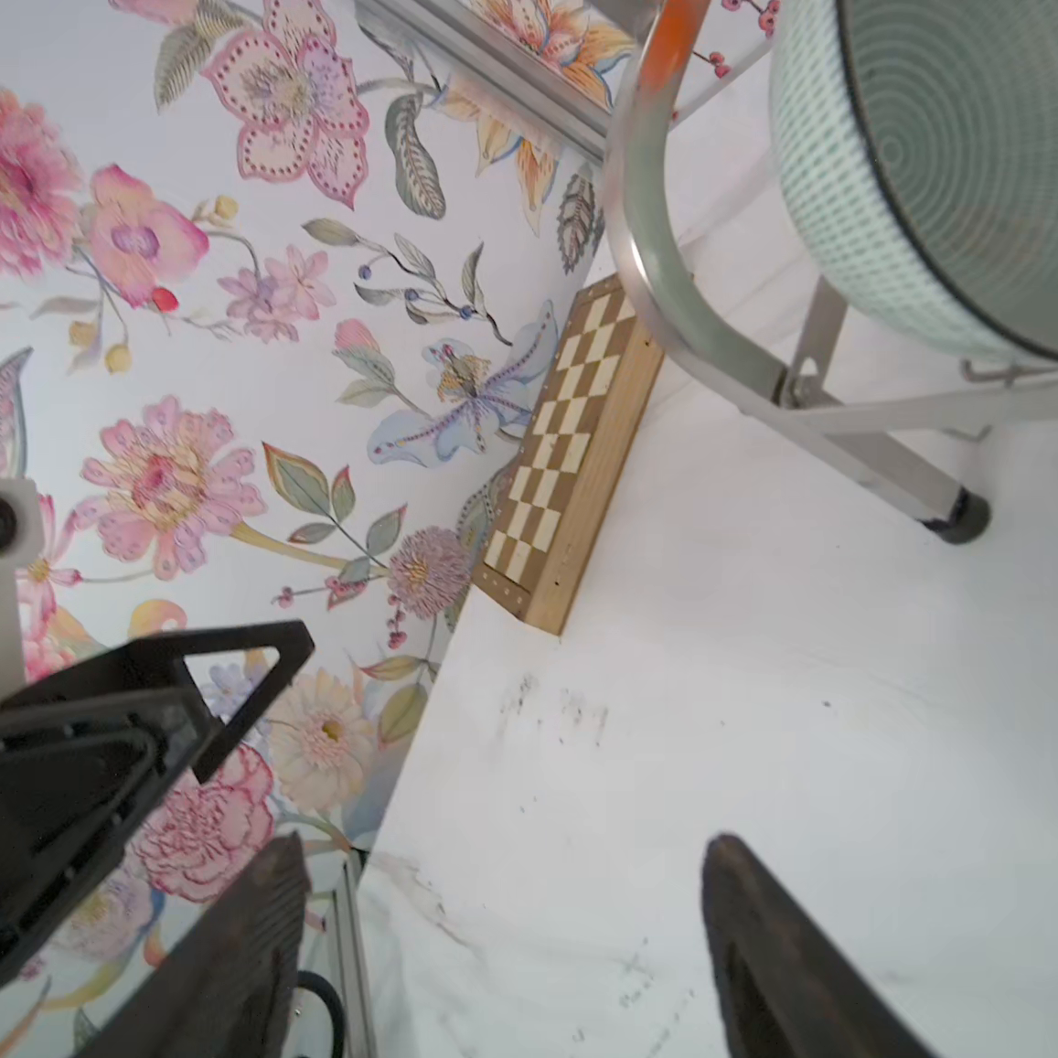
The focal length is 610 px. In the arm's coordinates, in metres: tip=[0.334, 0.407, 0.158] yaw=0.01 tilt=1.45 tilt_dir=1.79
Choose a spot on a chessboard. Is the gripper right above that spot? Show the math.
Chessboard: at (569, 463)
Where the gripper would land: (1044, 1021)
Gap right in the image ~ -0.091 m
Gap up in the image ~ 0.294 m
Image right, in the arm's axes = (cos(yaw), sin(yaw)) = (cos(0.01), sin(0.01)) = (1.000, 0.010)
Image up, in the arm's axes = (-sin(yaw), cos(yaw)) = (-0.010, 1.000)
Move = gap right * image right + gap up * image up = -0.091 * (1.000, 0.010) + 0.294 * (-0.010, 1.000) = (-0.094, 0.293) m
Target = tip + move = (0.334, 0.407) + (-0.094, 0.293) = (0.240, 0.700) m
Length of the move = sqrt((-0.094)**2 + 0.293**2) = 0.308 m
Lined up (within 0.02 m)? 0.308 >= 0.02, so no
